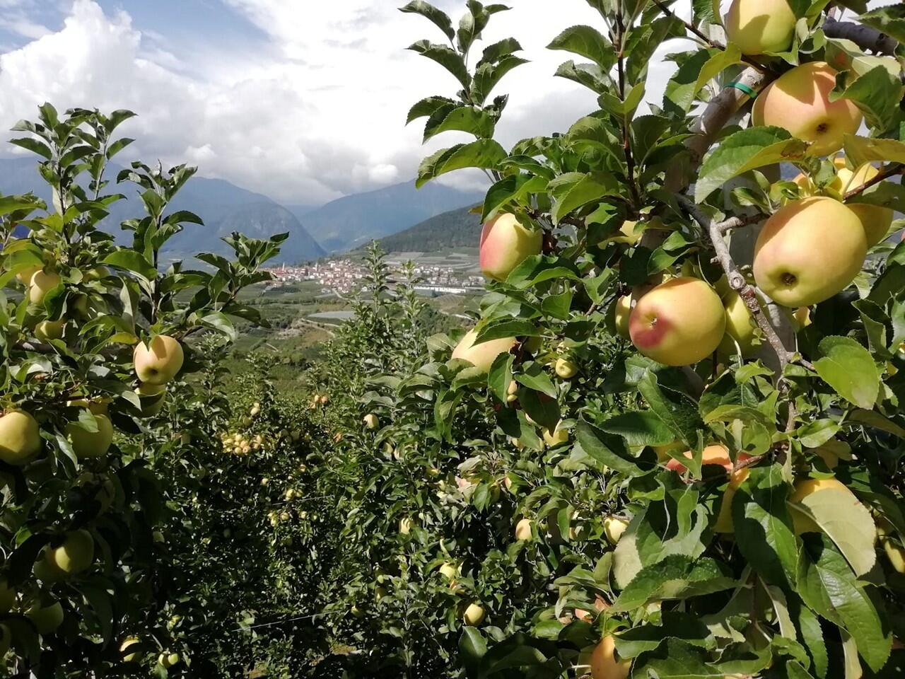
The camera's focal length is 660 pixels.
Does the camera see the green leaf seen at <673, 582> at a greater distance than the spot at pixel <682, 332>? Return a boolean.
False

Depth reading at the apple leaf seen at <746, 155>? Give it in cm.
43 cm.

how far away is the apple seen at <809, 252> from the camera in this shot
Give it in cm.
44 cm.

From the camera, how far is the spot at pixel <453, 57>? Give it in cm.
59 cm.

I want to know how far the spot at pixel <831, 506> is from the camera. Give it in cm.
44 cm.

